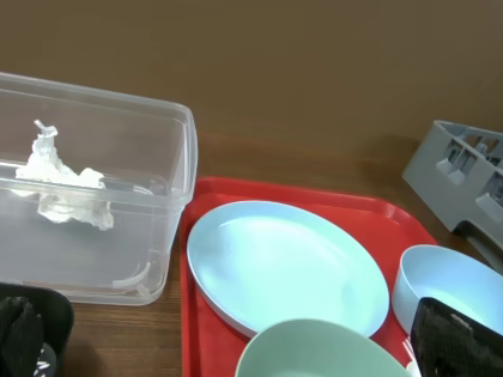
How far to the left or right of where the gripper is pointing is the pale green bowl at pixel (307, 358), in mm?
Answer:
right by 56 millimeters
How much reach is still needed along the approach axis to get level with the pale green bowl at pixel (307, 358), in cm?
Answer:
approximately 11.6 centimeters
